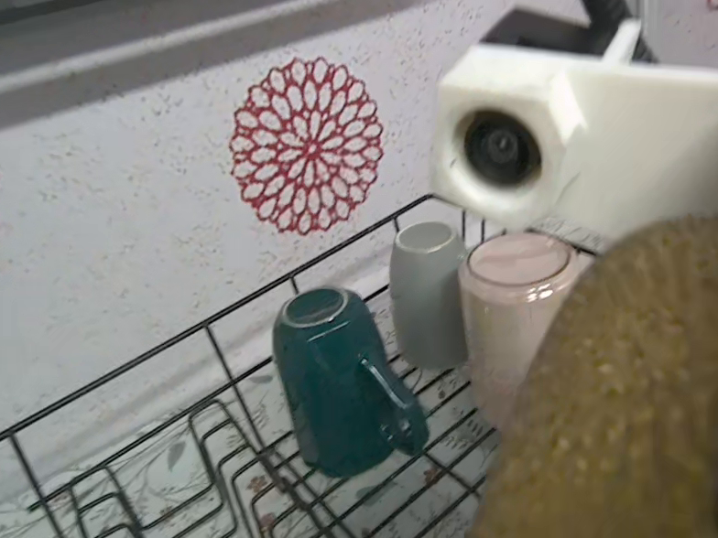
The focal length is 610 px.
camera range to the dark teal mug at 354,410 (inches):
17
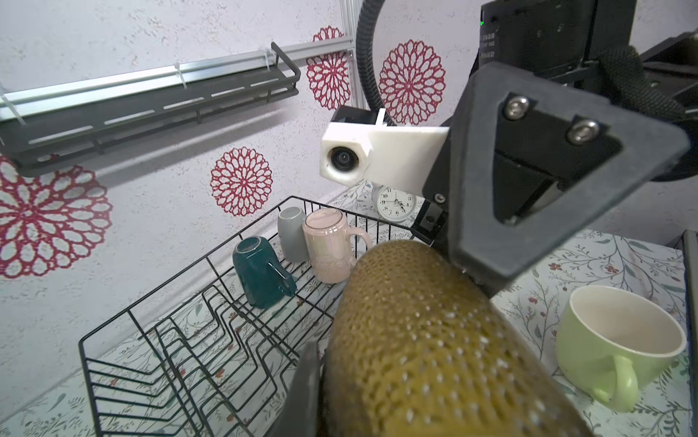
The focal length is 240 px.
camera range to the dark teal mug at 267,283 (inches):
17
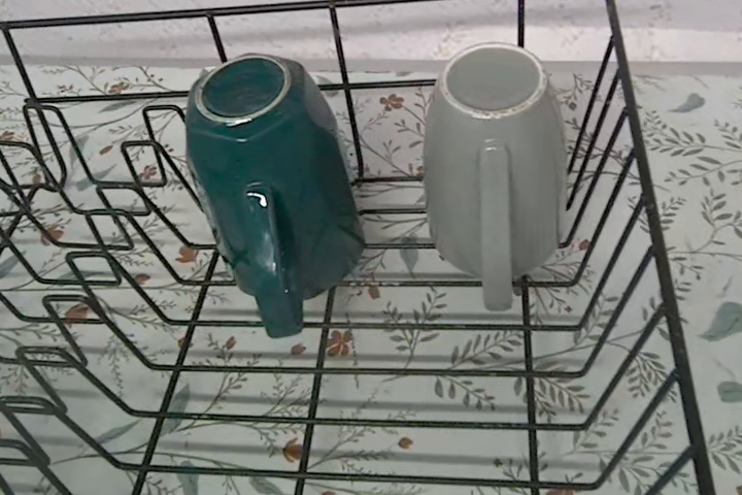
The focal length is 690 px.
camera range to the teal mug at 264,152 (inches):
13
